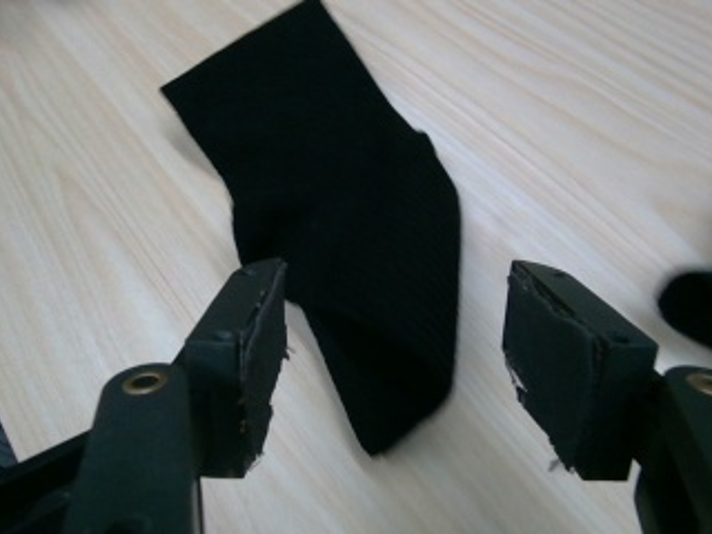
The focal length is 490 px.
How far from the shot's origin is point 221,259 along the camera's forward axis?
197 millimetres

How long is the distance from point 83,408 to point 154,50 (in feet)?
0.592

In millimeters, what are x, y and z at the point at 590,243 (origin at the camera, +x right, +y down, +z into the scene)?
(89, -9, 182)

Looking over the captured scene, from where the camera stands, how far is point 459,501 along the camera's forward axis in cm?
15.4

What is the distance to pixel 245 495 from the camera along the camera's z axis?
0.532ft

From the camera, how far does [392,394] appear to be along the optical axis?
6.48 inches

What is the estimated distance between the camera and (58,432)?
0.580 ft

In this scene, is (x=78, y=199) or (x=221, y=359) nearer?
(x=221, y=359)

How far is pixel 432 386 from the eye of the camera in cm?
16.4

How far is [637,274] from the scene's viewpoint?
6.93 inches

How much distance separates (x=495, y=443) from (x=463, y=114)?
135 millimetres

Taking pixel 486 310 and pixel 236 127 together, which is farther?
pixel 236 127

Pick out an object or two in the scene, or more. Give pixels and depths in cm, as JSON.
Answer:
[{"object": "sock", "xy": [350, 223], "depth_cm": 18.4}]

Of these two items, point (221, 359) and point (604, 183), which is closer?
point (221, 359)

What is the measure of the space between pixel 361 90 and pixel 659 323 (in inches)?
5.91

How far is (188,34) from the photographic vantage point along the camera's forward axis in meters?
0.251

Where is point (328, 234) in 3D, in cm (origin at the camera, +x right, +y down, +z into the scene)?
(-1.0, -1.2, 18.4)

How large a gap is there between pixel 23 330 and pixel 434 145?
0.187 metres
